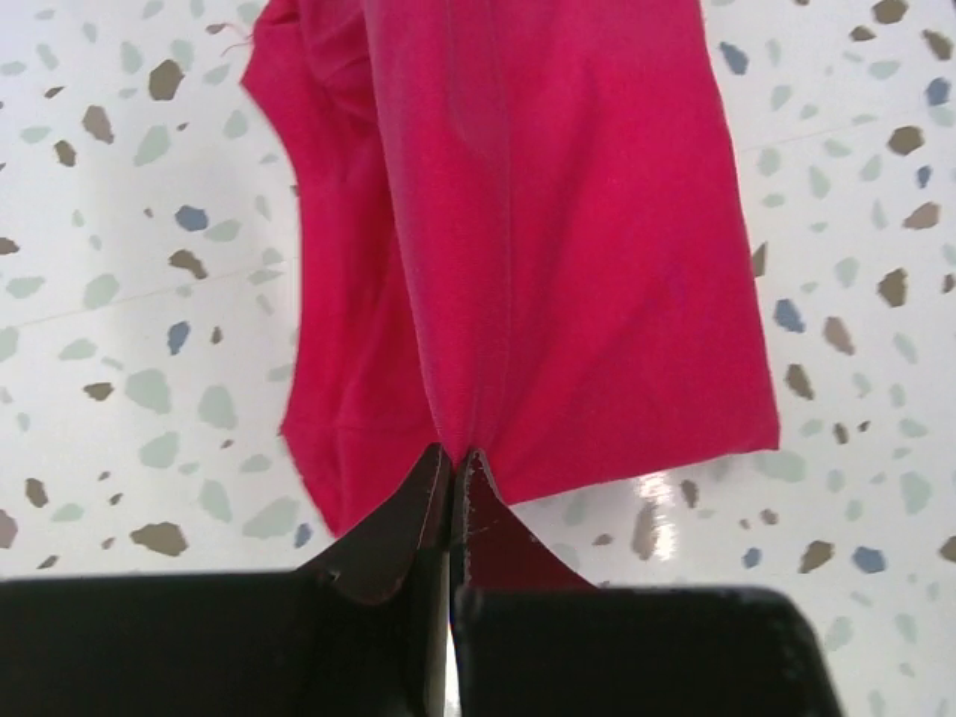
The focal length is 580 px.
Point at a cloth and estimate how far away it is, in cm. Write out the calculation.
Location: (529, 295)
Edges: (302, 267), (737, 193)
Span in the image = √((737 - 302)² + (267 - 193)²) = 441 px
Physical span ≈ 21.1 cm
Distance = focal length × physical span / span in the image = 580 × 21.1 / 441 = 27.8 cm
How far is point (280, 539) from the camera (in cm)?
26.2
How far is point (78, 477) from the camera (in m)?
0.261
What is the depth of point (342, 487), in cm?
25.6
